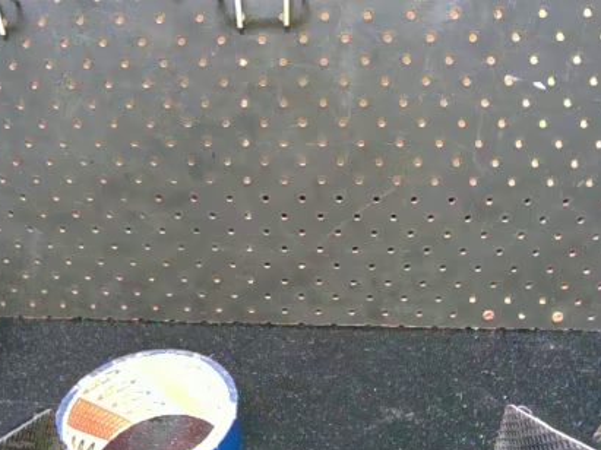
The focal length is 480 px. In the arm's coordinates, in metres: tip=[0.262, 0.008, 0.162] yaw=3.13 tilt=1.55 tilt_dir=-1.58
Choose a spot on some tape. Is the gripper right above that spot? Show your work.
Tape: pixel (152, 433)
Where the gripper would land: below the picture
Offset right in the picture ≈ -0.082 m
Offset up in the picture ≈ 0.130 m
Picture right, in the arm's axes = (cos(yaw), sin(yaw)) = (cos(3.13), sin(3.13)) = (-1.000, 0.012)
Picture up, in the arm's axes = (-sin(yaw), cos(yaw)) = (-0.012, -1.000)
Move = offset right * picture right + offset up * picture up = -0.082 * (-1.000, 0.012) + 0.130 * (-0.012, -1.000) = (0.080, -0.131) m
Goal = tip + move = (0.262, 0.008) + (0.080, -0.131) = (0.342, -0.123) m
Length of the move = sqrt(0.080^2 + (-0.131)^2) = 0.153 m
Lined up (within 0.02 m)? 0.153 >= 0.02, so no
